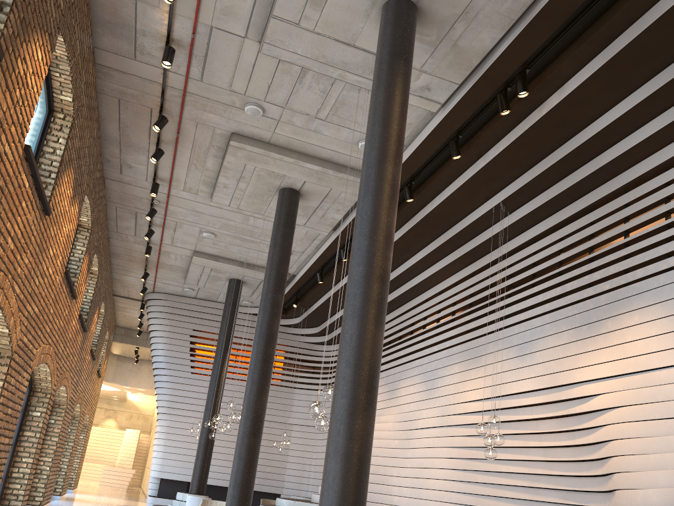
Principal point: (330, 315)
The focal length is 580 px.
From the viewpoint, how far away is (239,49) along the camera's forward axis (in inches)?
277

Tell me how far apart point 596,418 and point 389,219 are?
12.5 ft

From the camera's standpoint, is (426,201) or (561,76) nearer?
(561,76)

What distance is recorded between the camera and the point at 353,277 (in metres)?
5.03

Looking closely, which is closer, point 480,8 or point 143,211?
point 480,8

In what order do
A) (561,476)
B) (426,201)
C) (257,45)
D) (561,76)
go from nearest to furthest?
1. (561,76)
2. (257,45)
3. (561,476)
4. (426,201)

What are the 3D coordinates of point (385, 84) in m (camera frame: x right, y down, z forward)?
(0.53, -2.20, 5.54)

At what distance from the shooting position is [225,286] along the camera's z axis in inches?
610

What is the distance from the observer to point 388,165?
529 centimetres

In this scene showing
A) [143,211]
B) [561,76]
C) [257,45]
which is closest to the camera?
[561,76]

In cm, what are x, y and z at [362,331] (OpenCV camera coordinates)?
(27, 13, 483)

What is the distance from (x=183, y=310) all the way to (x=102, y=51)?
10.5 metres

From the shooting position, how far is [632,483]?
599 cm

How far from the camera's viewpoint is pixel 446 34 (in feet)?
20.4

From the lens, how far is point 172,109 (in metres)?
8.38

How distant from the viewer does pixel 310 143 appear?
8.76 meters

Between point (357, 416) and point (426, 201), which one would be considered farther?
point (426, 201)

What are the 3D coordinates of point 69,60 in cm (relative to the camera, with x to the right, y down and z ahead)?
(-284, -278, 633)

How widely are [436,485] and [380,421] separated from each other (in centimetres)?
278

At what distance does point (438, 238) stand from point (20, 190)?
692 centimetres

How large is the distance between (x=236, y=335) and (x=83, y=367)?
4612mm

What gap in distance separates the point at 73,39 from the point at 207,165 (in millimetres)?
3618

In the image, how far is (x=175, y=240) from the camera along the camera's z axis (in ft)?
43.3
